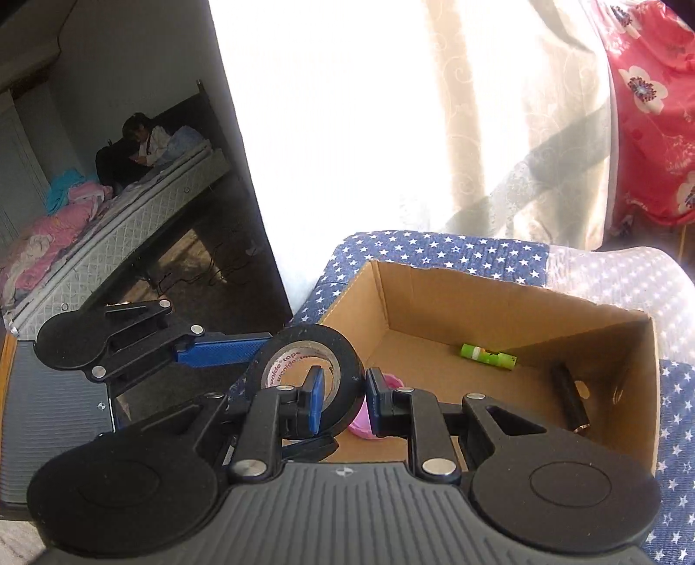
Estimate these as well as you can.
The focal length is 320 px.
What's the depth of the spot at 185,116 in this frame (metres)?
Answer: 1.882 m.
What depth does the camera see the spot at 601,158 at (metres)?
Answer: 0.718 m.
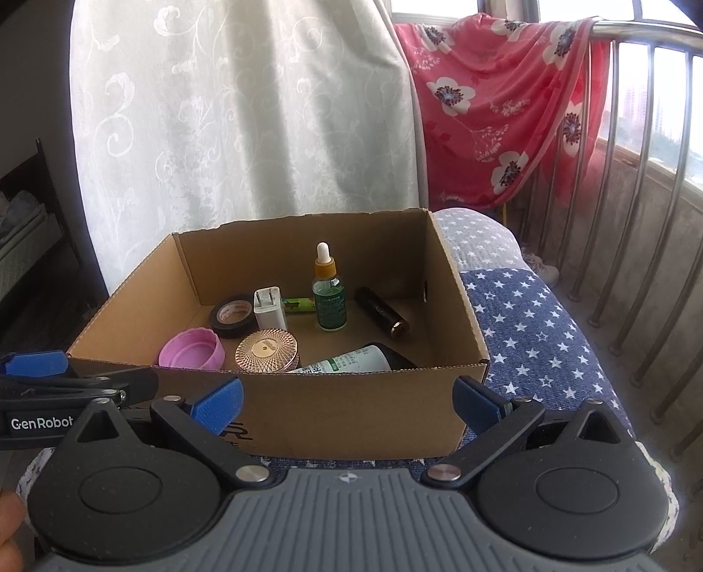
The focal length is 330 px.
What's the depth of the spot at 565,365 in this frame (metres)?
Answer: 0.273 m.
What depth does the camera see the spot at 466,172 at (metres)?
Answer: 1.253 m.
